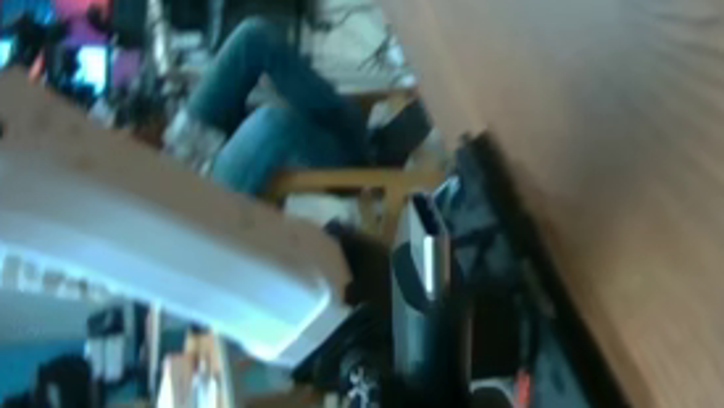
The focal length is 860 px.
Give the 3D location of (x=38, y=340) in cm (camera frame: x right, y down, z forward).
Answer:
(-167.8, 70.2, 479.3)

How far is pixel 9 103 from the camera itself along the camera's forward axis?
0.345 meters

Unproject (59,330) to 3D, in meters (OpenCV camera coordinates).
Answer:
(-1.542, 0.637, 4.700)

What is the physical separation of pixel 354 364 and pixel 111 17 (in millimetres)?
2938

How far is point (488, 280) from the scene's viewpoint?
1.843 feet

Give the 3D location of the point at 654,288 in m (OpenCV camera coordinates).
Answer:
(0.152, 0.044, 0.436)

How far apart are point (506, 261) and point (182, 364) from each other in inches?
66.14

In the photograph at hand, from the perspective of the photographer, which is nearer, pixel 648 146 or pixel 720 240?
pixel 720 240

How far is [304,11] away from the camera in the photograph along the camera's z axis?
3.252 meters

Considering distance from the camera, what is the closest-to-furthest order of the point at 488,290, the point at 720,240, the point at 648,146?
1. the point at 720,240
2. the point at 648,146
3. the point at 488,290

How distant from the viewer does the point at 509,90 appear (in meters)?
0.583

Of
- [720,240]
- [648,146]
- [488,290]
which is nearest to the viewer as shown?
[720,240]

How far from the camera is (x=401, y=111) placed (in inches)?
90.12

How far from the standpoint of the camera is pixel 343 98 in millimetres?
2116

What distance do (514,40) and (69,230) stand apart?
0.331 m

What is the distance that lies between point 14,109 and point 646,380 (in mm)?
327

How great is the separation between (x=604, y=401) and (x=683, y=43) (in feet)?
0.658

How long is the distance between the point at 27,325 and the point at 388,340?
15.085ft

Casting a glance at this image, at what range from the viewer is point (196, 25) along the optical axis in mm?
3384

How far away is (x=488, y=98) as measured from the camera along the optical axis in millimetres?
615

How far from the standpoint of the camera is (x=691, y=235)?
40.7 cm

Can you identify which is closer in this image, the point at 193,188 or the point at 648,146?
the point at 193,188
